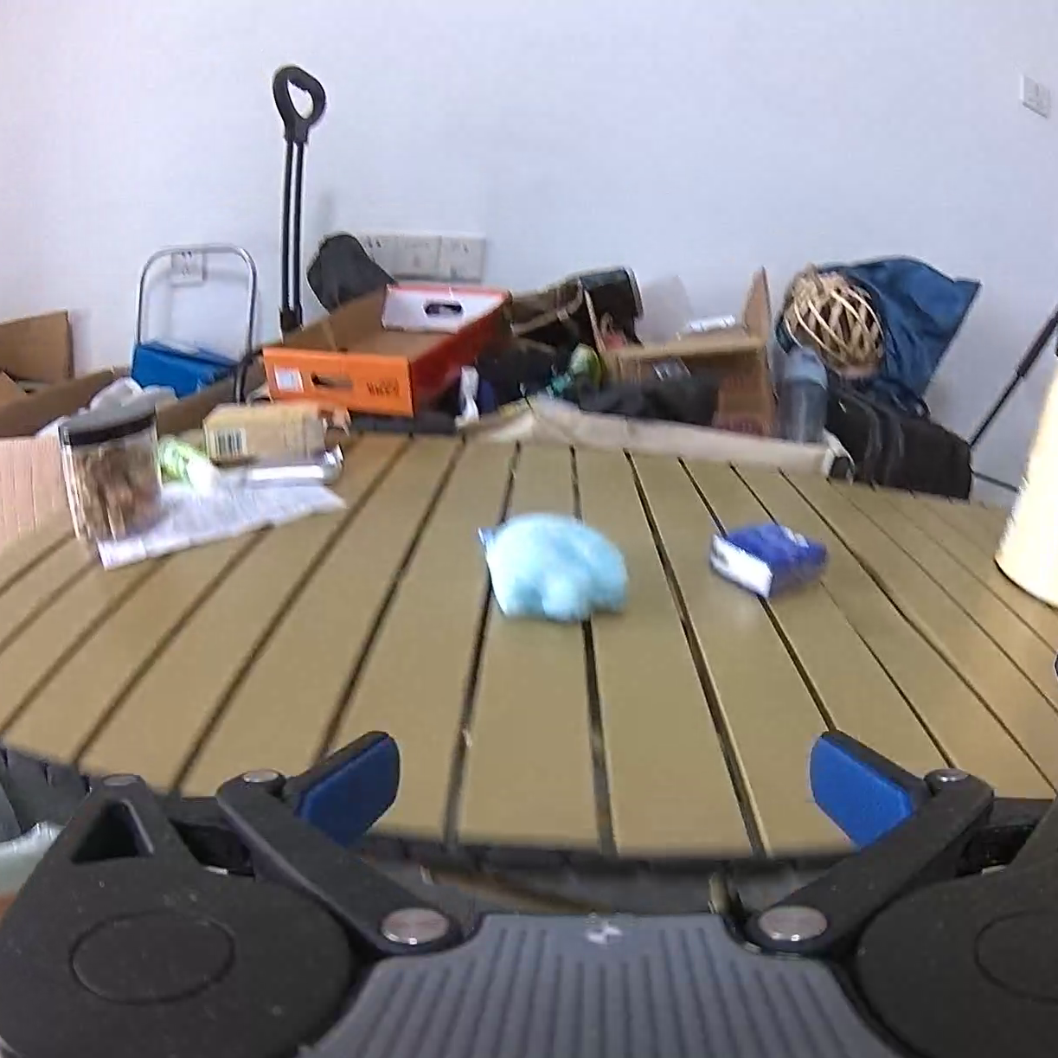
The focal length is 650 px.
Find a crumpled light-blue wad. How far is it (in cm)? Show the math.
Pixel: (557, 567)
Opposite edges: (491, 582), (621, 552)
Apparent size = √((621 - 491)² + (582 - 552)²) = 133 px
Real size ≈ 8.3 cm
Depth = focal length × real size / apparent size = 650 × 8.3 / 133 = 40.6 cm
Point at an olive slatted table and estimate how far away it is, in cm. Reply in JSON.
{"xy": [352, 658], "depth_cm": 31.6}
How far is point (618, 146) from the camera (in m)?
1.02
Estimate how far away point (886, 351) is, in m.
1.05
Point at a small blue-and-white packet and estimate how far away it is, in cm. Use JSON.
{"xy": [769, 559], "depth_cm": 42.5}
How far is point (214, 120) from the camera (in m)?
0.88
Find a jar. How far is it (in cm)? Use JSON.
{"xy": [112, 472], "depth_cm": 37.4}
